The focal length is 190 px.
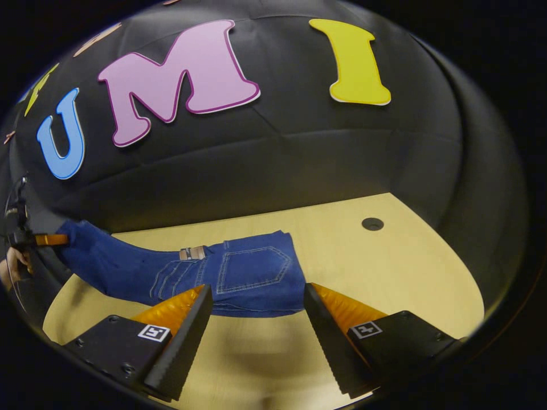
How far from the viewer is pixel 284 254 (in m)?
0.332

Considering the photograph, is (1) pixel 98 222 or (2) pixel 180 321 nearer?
(2) pixel 180 321

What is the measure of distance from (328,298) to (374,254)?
26.4 centimetres

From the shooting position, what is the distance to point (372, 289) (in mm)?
250

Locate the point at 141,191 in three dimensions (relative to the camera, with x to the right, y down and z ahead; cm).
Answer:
(-36.6, -4.8, 41.1)

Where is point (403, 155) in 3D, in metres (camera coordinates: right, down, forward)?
(0.370, -0.157, 0.397)

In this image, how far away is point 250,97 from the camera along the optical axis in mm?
308

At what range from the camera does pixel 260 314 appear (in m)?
0.235

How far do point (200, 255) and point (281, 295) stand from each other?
9.18 inches

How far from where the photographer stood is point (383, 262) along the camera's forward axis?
0.293 meters

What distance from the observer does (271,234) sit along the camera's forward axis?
1.335 feet

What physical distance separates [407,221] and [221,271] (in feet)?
1.494

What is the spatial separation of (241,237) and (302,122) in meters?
0.339

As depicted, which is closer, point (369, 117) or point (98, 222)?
point (369, 117)

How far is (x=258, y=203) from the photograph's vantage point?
1.587 feet

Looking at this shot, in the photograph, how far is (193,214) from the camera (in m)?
0.491

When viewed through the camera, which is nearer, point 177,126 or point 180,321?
point 180,321
